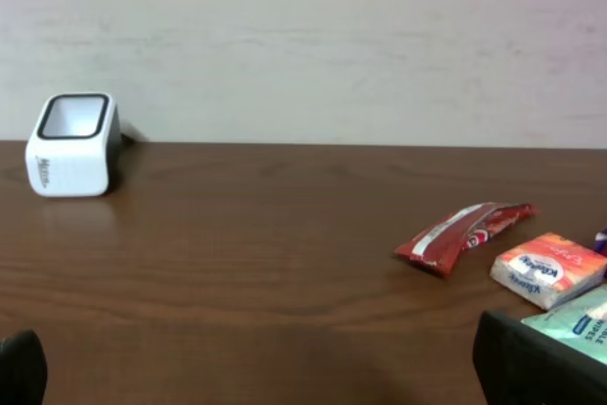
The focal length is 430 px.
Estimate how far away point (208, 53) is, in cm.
55.3
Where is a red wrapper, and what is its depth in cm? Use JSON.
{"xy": [467, 229], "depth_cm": 38.3}
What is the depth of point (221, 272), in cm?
37.7
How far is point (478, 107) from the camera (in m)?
0.568
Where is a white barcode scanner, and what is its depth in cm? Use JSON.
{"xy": [72, 147], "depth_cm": 45.6}
